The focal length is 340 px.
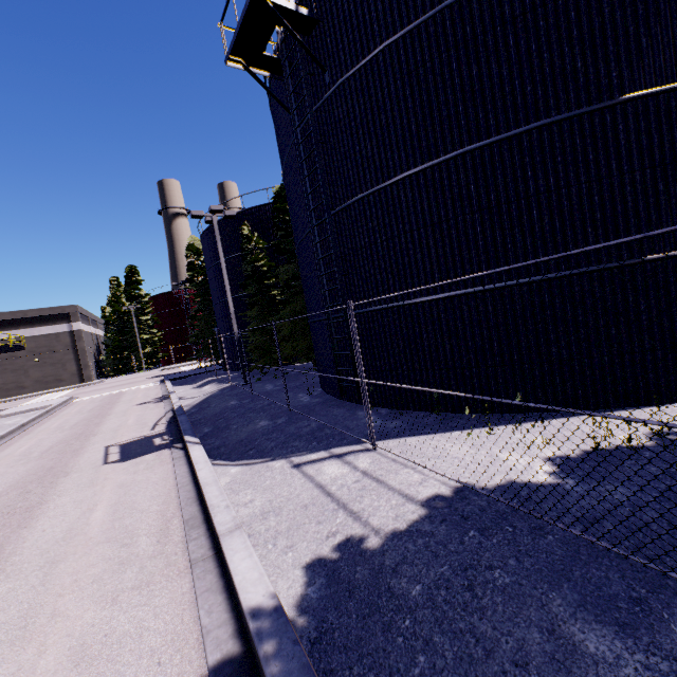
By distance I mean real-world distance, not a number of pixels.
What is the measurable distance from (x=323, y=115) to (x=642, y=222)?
8.39m

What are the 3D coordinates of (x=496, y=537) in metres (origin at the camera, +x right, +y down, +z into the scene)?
(1.86, 2.35, 3.98)

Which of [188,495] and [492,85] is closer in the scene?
[188,495]

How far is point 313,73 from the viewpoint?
995 centimetres

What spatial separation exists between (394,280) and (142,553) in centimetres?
763

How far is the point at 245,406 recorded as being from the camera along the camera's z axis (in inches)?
547

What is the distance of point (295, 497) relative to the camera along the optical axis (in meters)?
6.19

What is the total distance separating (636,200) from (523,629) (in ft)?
25.2

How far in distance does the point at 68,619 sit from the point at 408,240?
29.3 feet

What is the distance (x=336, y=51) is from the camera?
912cm

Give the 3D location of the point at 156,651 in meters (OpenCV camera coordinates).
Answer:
(-1.83, 3.13, 3.39)

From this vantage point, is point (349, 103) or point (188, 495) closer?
point (188, 495)

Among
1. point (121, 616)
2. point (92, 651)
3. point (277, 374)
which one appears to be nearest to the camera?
point (92, 651)

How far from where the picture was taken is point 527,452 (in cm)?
588

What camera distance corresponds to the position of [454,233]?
313 inches

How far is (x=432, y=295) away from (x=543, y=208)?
114 inches

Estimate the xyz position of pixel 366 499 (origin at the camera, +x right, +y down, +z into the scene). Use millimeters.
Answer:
(453, 2606, 5469)

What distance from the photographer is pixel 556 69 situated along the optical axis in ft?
22.2

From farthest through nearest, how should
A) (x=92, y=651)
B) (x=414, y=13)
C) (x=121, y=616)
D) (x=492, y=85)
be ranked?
1. (x=414, y=13)
2. (x=492, y=85)
3. (x=121, y=616)
4. (x=92, y=651)

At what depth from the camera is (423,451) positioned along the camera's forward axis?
6645 mm

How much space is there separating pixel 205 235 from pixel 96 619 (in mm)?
28942

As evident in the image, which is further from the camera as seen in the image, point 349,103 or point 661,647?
point 349,103

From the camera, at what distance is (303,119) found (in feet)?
33.2
